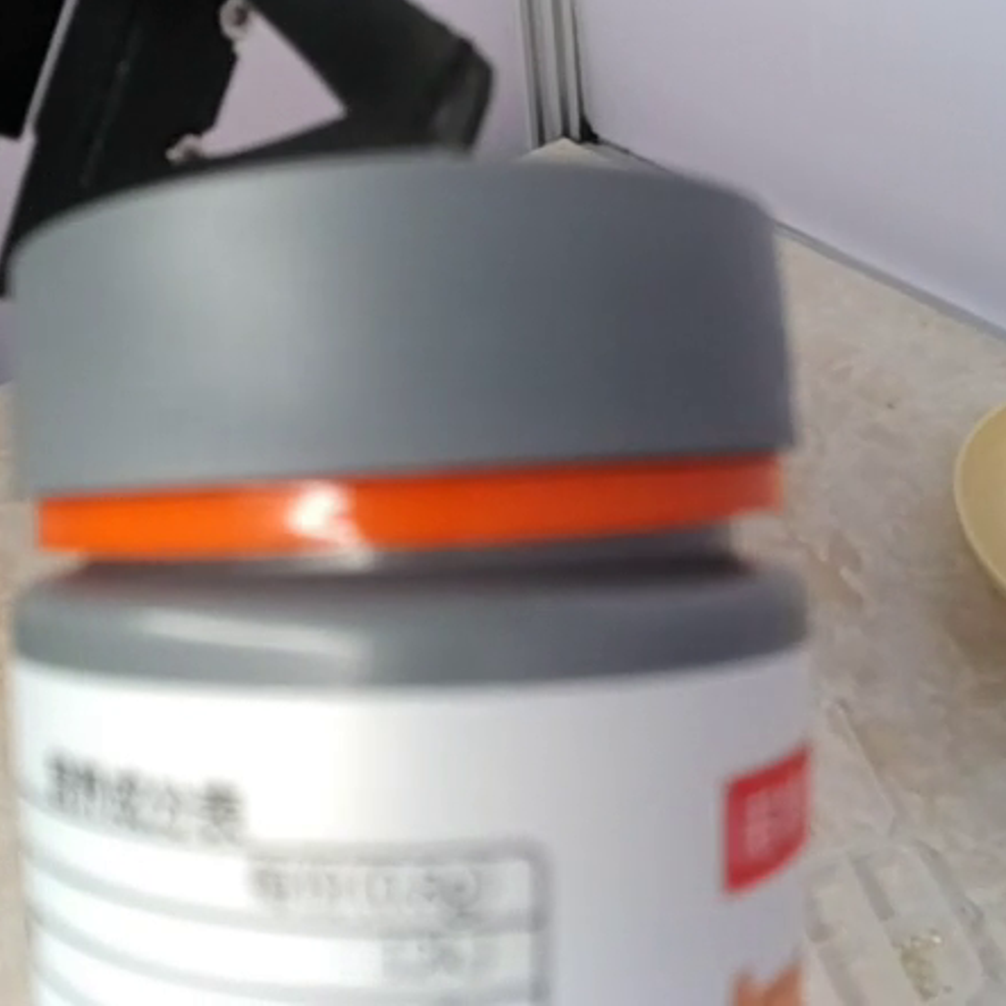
Q: With fingers that open to 3 cm, is the grey cap at (389, 314) too wide for the gripper to close around it?
[A] Yes
[B] No
A: [B]
Q: For moving the bottle at (414, 700) to the grey cap at (389, 314), state the direction in the image: up or down.
[A] down
[B] up
A: [B]
